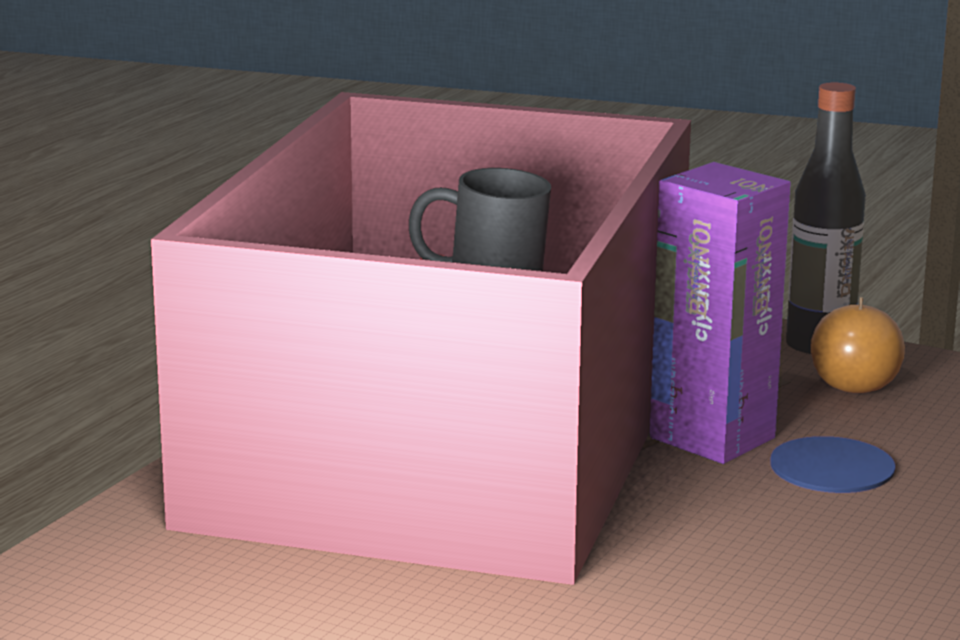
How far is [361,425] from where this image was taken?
58.16 inches

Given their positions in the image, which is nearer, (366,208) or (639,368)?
(639,368)

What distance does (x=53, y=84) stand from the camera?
18.190 feet

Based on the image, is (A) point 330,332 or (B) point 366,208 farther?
(B) point 366,208

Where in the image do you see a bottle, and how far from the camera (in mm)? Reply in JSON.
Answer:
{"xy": [826, 221], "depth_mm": 1828}

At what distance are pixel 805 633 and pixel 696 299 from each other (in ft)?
1.03

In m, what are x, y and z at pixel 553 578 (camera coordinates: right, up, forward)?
(0.050, -0.177, 1.479)

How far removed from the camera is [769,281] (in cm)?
164.2

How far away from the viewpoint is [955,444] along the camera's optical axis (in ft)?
5.57

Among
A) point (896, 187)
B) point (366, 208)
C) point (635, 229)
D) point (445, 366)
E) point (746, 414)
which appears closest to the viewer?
point (445, 366)

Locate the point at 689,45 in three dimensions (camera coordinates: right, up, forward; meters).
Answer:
(0.516, 0.676, 5.320)

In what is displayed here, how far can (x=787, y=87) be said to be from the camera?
5287mm

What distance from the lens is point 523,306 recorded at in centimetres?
141.4

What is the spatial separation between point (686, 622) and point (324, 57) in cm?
430.4

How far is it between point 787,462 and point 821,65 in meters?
3.71

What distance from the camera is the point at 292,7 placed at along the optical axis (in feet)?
18.32

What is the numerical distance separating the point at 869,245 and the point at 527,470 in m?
3.06

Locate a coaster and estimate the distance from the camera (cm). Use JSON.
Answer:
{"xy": [832, 464], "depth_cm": 165.3}

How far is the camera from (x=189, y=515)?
1540 mm
